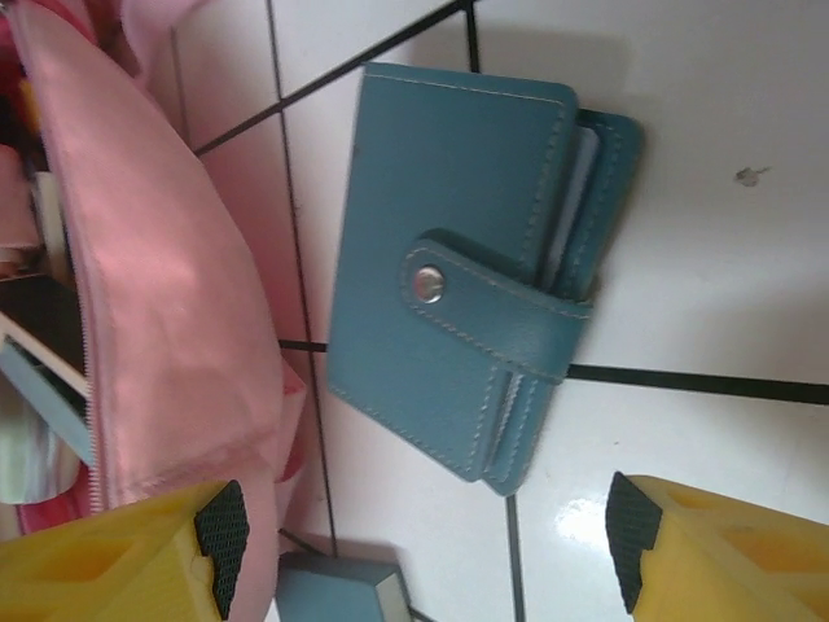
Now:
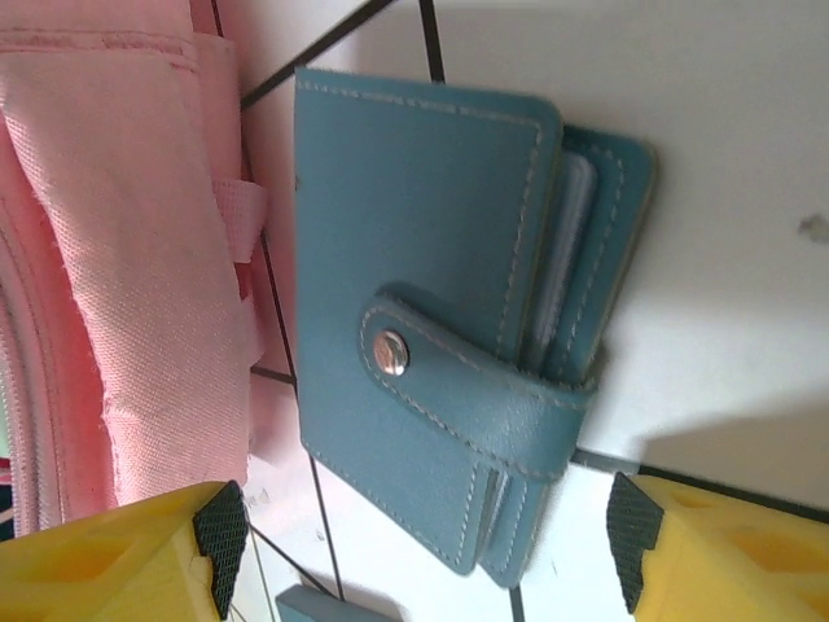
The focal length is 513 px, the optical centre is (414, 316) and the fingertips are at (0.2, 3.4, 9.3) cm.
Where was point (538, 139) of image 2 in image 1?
[560, 114]
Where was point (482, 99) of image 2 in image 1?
[519, 85]
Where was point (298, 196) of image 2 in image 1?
[356, 163]
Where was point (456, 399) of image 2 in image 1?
[482, 316]
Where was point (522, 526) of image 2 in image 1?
[527, 427]
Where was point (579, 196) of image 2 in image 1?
[587, 157]
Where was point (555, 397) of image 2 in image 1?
[562, 309]
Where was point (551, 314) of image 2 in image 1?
[560, 249]
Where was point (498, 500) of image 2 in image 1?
[508, 405]
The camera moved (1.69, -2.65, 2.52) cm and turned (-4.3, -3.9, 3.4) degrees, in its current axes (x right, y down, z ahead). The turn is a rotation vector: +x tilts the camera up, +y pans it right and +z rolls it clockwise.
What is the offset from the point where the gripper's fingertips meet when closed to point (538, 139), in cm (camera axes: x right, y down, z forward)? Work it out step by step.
Same point in image 1: (560, 114)
Lens distortion: small
Without the rotation = (560, 114) rotated by (4.3, 3.9, -3.4) degrees = (590, 53)
Parallax in y = 53 - 139 = -86 px
Pixels from centre = 53 - 316 = -263 px
Depth = (focal length * move down - pixels from centre * move ahead) / parallax = (513 * (-2.65) - (-263) * 2.52) / (-86) = (-1359.45 - (-662.76)) / (-86) = -696.69 / (-86) = 8.1 cm
Right of the camera = (x - centre x) * depth / focal length = (538 - 414) * 8.1 / 513 = 2.0 cm
Down from the camera = (y - centre y) * depth / focal length = (139 - 316) * 8.1 / 513 = -2.8 cm
From the fingertips = (right, down, depth) - fingertips = (2.0, -2.8, 8.1) - (0.2, 3.4, 9.3) = (1.8, -6.2, -1.2) cm
Would closing now pinch that exact spot? no
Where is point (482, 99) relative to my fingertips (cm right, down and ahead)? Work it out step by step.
Same point in image 1: (519, 85)
Lens distortion: small
Without the rotation = (519, 85) rotated by (4.3, 3.9, -3.4) degrees = (545, 25)
Parallax in y = 25 - 99 = -74 px
Pixels from centre = 25 - 316 = -291 px
Depth = (focal length * move down - pixels from centre * move ahead) / parallax = (513 * (-2.65) - (-291) * 2.52) / (-74) = (-1359.45 - (-733.32)) / (-74) = -626.13 / (-74) = 8.5 cm
Right of the camera = (x - centre x) * depth / focal length = (482 - 414) * 8.5 / 513 = 1.1 cm
Down from the camera = (y - centre y) * depth / focal length = (99 - 316) * 8.5 / 513 = -3.6 cm
From the fingertips = (right, down, depth) - fingertips = (1.1, -3.6, 8.5) - (0.2, 3.4, 9.3) = (0.9, -7.0, -0.8) cm
Would closing now pinch that exact spot? no
